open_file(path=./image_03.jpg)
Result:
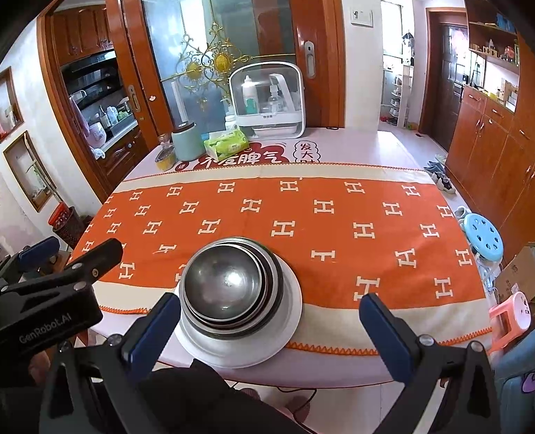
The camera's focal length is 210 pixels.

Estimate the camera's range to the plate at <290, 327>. 285 mm.
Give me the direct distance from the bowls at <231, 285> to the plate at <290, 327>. 109 mm.
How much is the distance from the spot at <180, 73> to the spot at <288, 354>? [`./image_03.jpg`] 1057 mm.
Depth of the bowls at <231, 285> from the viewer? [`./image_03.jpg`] 276 mm.
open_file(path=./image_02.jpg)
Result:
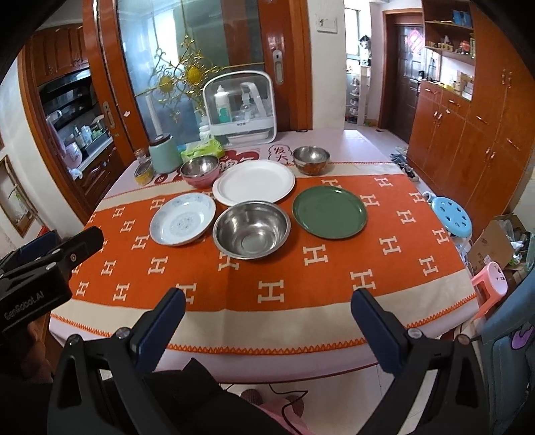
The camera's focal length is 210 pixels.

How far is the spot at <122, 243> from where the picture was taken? 461 mm.
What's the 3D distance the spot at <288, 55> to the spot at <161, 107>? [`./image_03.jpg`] 616 mm.
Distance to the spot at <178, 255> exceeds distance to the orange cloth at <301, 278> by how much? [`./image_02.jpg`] 59 mm.
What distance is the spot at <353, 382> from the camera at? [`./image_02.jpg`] 737 mm.
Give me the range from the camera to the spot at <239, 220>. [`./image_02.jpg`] 444 mm.
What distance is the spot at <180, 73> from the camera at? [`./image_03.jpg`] 732 mm.
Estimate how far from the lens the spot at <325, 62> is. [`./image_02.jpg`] 602 mm.
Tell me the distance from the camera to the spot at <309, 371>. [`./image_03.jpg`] 246 mm.
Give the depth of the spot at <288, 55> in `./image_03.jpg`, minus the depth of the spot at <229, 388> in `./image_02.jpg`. -116 mm.
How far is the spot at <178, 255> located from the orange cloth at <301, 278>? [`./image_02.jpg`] 267 mm.
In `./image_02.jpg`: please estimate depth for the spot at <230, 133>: 692 mm.
